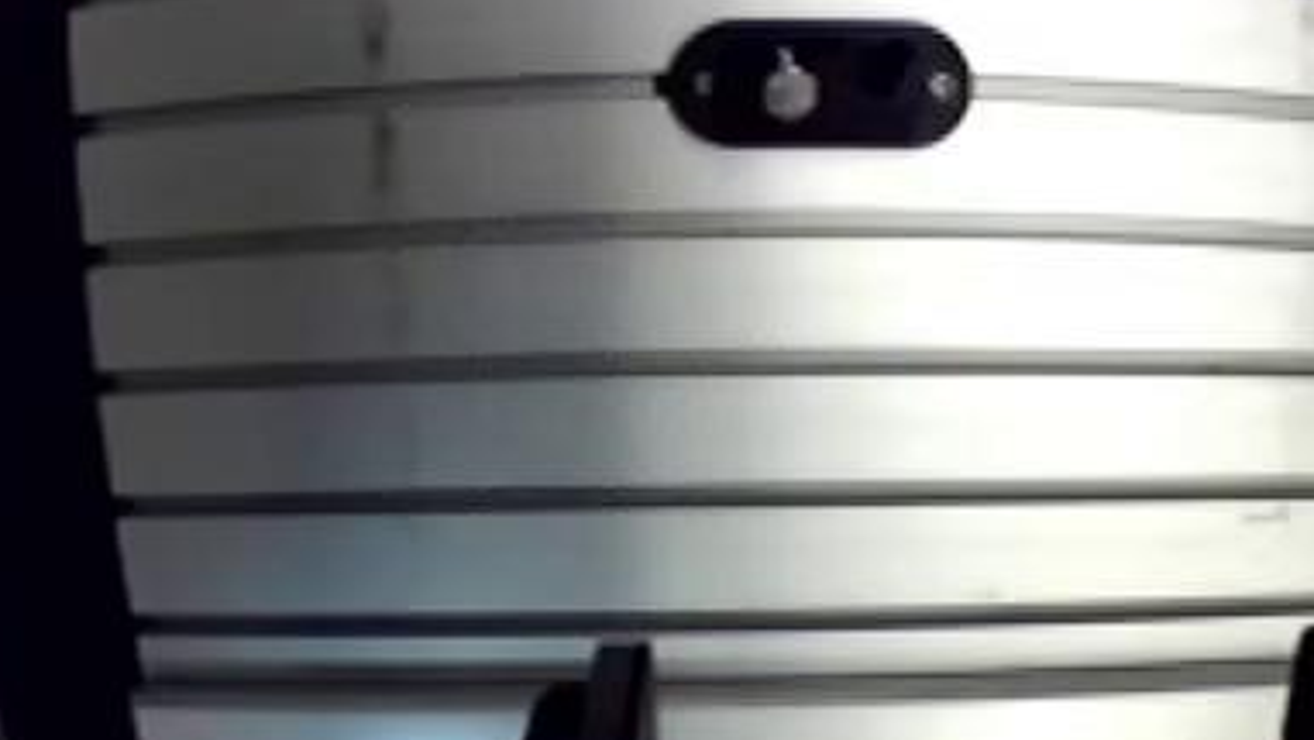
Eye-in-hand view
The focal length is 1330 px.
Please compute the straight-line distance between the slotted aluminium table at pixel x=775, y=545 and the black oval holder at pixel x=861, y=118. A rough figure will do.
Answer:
approx. 16cm
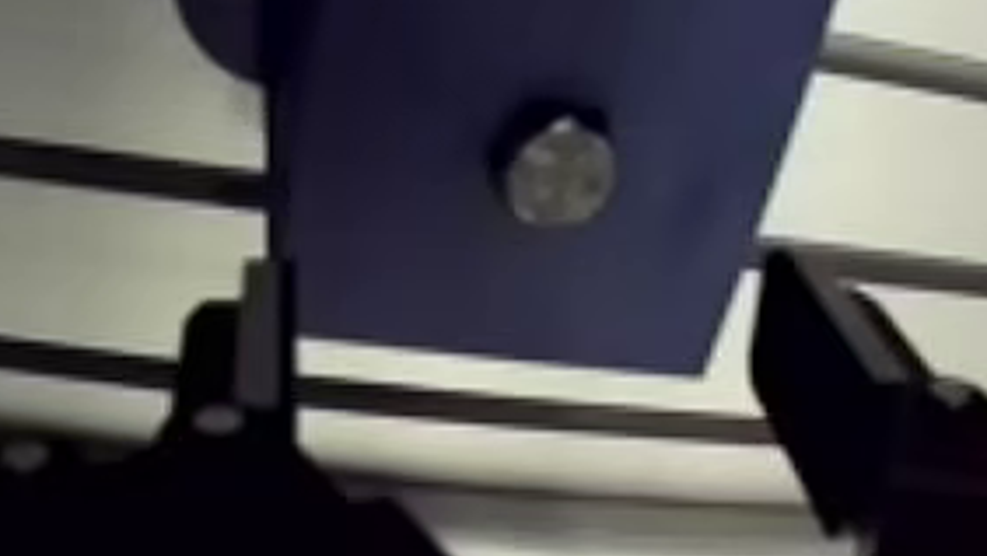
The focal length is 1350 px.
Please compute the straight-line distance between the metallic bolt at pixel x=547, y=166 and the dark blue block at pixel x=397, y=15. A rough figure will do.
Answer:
approx. 3cm
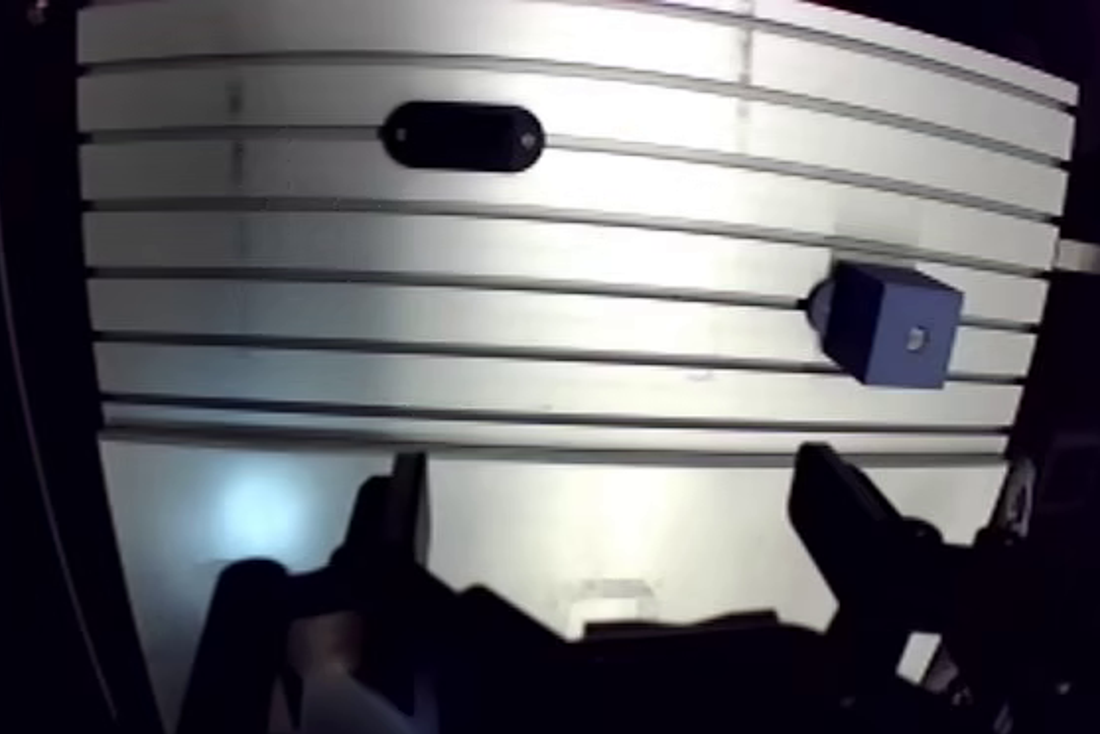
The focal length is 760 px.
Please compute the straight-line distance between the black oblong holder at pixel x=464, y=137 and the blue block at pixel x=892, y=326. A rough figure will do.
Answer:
approx. 32cm
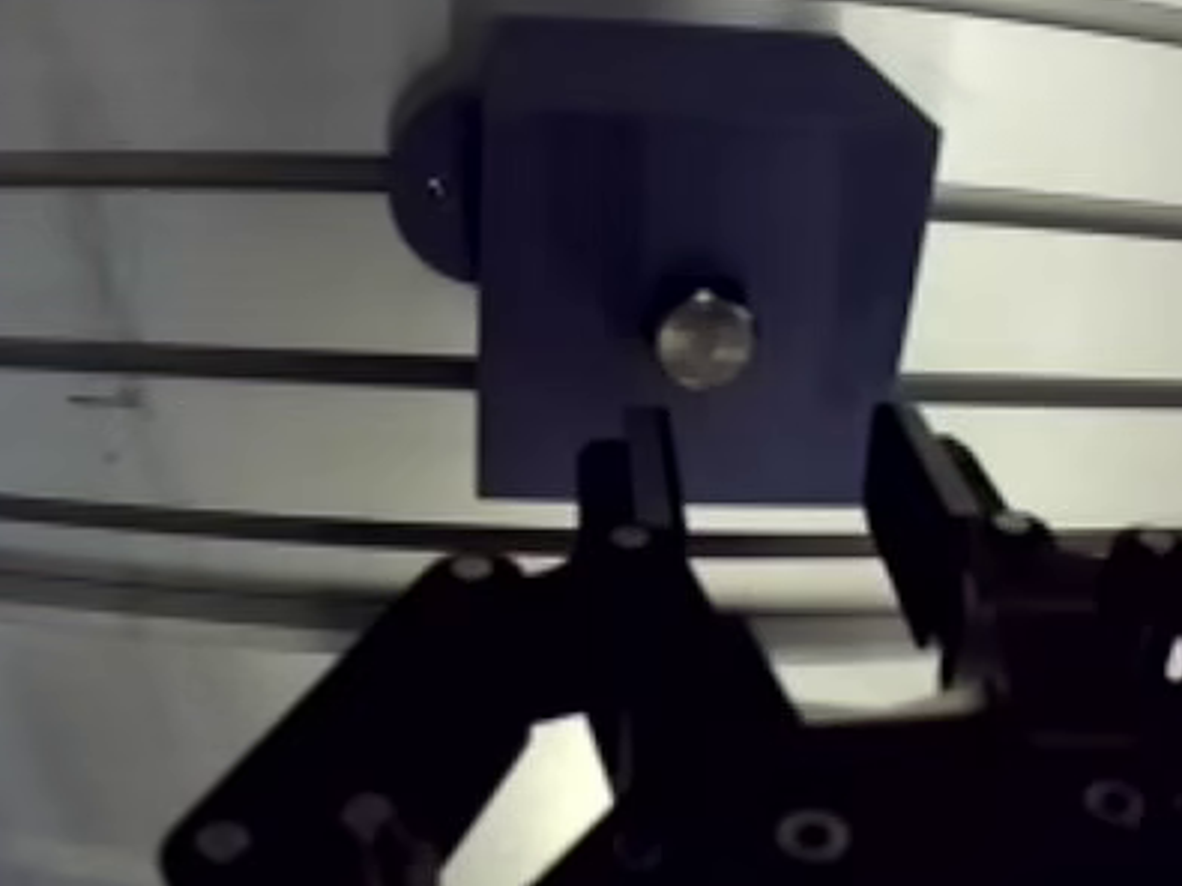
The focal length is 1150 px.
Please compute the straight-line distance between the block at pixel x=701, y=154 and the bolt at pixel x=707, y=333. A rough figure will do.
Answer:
approx. 3cm
